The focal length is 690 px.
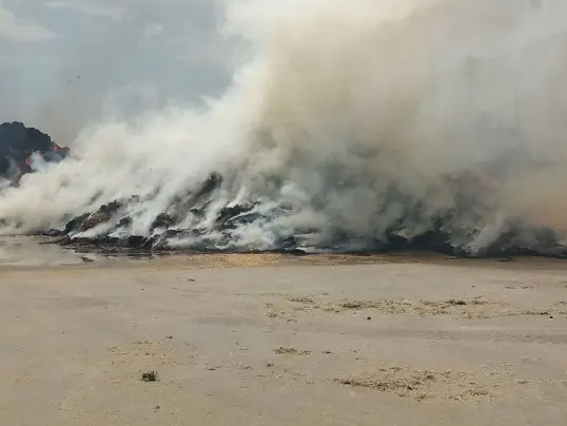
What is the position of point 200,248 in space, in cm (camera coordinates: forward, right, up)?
(1858, -216, -92)

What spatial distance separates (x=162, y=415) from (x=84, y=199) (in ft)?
75.0

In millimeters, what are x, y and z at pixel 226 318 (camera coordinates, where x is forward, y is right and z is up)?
(8246, -661, -1236)

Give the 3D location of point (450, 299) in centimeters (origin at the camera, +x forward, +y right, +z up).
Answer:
(921, 226, -118)

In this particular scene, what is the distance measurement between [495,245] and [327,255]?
3979 millimetres

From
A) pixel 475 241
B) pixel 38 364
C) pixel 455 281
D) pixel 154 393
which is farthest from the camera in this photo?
pixel 475 241

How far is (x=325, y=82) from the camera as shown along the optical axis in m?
20.6

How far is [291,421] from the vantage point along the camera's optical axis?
472 centimetres

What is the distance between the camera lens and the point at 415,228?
1769 centimetres

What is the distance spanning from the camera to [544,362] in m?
5.97

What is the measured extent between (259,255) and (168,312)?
26.1ft

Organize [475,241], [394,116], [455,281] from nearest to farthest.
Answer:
[455,281]
[475,241]
[394,116]

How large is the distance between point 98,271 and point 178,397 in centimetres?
855

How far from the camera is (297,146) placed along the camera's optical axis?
2046 centimetres

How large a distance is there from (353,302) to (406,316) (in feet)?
3.62

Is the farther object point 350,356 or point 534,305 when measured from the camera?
point 534,305

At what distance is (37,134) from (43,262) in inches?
1912

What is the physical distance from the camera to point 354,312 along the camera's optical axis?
27.9ft

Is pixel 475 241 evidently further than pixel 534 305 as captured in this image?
Yes

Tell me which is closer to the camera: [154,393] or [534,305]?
[154,393]

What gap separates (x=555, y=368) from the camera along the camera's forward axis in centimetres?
576

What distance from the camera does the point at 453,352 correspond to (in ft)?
21.0

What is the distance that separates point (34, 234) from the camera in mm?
26641
